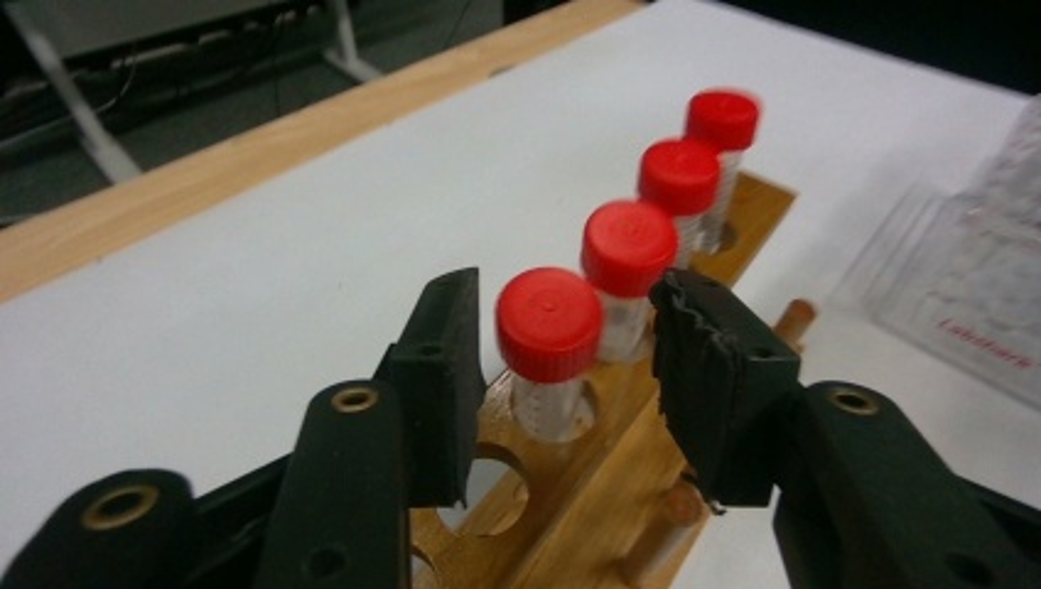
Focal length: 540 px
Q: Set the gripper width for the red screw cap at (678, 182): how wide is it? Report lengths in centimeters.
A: 1.9 centimeters
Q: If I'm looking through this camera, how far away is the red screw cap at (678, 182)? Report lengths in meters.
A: Around 0.131 meters.
